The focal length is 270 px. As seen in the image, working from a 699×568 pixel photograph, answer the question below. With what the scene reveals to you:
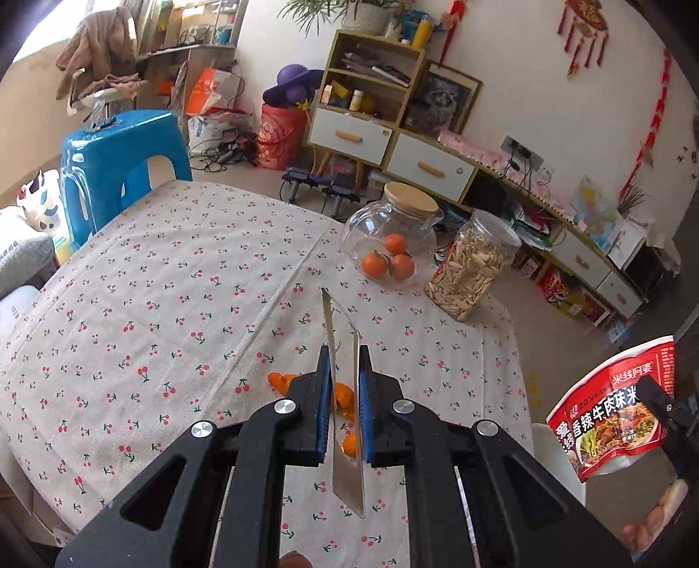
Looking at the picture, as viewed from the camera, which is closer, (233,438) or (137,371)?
(233,438)

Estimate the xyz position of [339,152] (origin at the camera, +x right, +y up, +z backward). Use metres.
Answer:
(-0.022, 0.643, -1.151)

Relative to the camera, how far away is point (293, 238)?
415 mm

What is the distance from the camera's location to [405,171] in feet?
3.672

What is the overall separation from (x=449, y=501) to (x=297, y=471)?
211 millimetres

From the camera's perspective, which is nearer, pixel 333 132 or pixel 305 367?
pixel 305 367

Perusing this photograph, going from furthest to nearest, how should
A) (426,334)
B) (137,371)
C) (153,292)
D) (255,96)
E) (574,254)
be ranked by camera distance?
(255,96)
(574,254)
(426,334)
(153,292)
(137,371)

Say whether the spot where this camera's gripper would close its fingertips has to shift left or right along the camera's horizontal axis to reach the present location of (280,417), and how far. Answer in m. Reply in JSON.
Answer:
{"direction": "left", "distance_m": 0.018}

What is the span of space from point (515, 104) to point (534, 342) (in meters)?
1.173

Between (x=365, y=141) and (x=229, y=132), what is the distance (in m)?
0.879

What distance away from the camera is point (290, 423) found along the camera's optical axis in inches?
2.76

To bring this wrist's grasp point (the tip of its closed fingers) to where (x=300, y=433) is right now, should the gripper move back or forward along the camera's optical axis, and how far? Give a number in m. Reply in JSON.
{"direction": "back", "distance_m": 0.063}

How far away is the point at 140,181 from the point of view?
25.42 inches

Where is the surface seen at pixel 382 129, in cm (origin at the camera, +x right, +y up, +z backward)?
(16.9, 70.2, -102.6)

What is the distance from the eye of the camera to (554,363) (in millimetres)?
848

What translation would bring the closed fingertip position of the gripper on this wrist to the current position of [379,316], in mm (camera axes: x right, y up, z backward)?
(48, -2, -231)

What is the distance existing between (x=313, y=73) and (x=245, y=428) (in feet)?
4.542

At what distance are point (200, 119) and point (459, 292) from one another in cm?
165.2

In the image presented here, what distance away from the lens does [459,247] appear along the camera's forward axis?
0.348 m

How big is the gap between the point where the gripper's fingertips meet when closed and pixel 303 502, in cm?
16.6

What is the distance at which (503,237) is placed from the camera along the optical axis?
319 millimetres

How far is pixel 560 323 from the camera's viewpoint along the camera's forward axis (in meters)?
1.064

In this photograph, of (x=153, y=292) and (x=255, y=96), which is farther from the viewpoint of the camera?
(x=255, y=96)

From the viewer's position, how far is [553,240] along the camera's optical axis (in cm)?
104.1

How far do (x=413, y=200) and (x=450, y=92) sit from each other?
1.175 metres

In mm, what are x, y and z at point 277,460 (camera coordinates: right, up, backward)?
(-17, -42, -55)

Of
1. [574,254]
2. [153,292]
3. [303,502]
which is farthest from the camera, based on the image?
[574,254]
